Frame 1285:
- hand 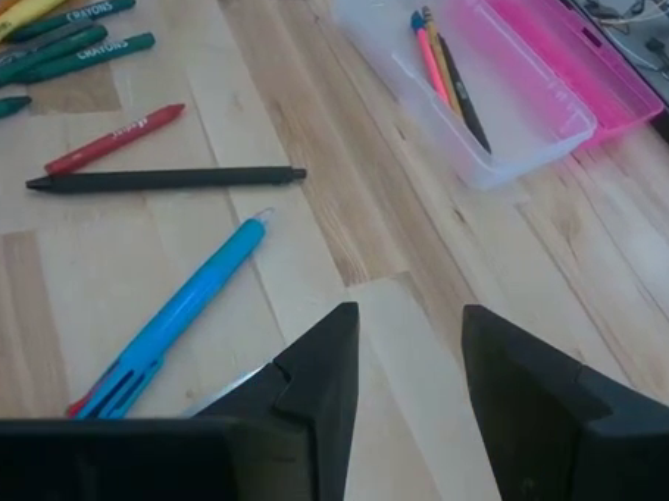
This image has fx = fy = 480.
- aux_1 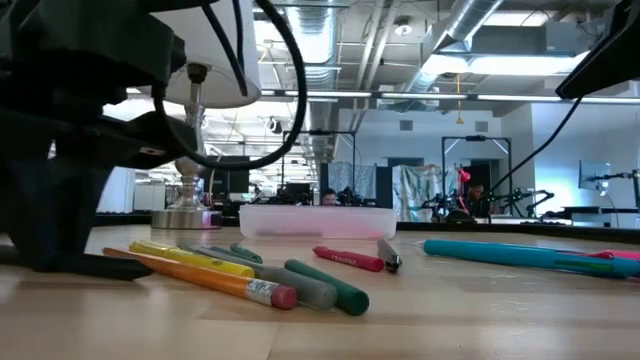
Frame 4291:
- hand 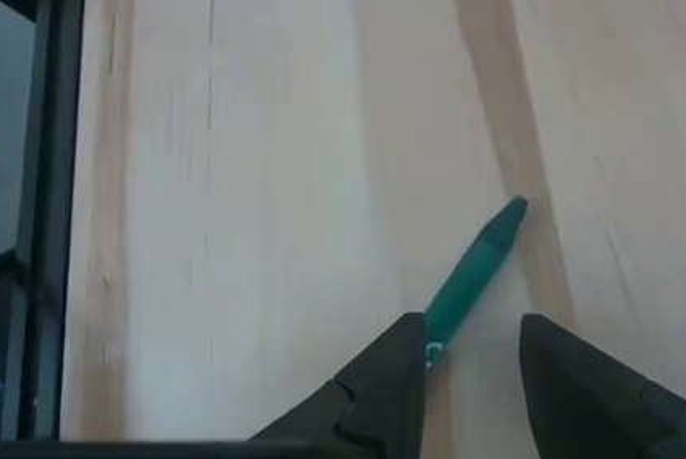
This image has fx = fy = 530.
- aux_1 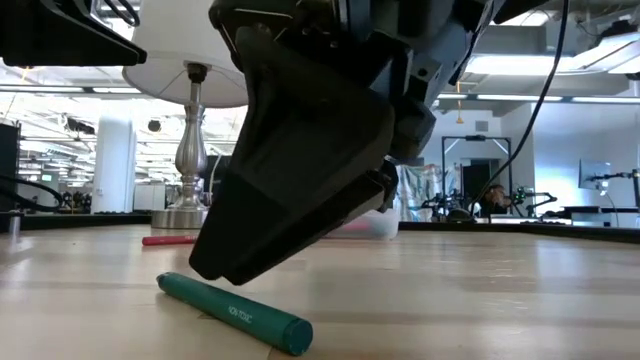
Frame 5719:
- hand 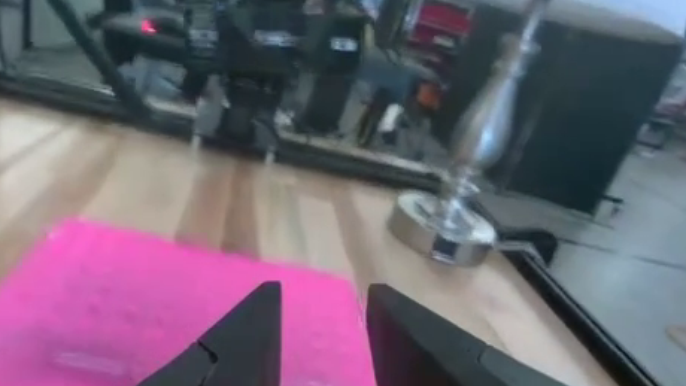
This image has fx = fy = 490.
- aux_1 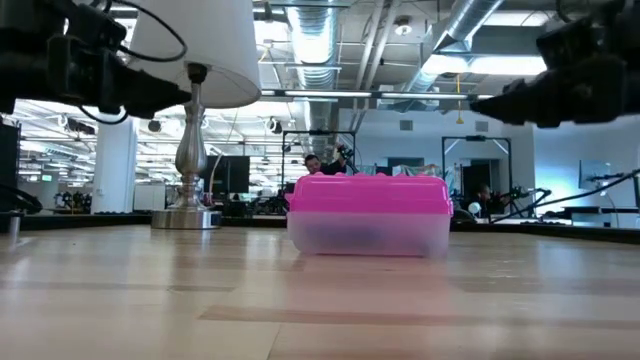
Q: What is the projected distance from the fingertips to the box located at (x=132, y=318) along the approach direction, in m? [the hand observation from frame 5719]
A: 0.119 metres
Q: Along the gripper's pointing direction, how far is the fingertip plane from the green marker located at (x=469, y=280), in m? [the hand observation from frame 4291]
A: 0.009 metres
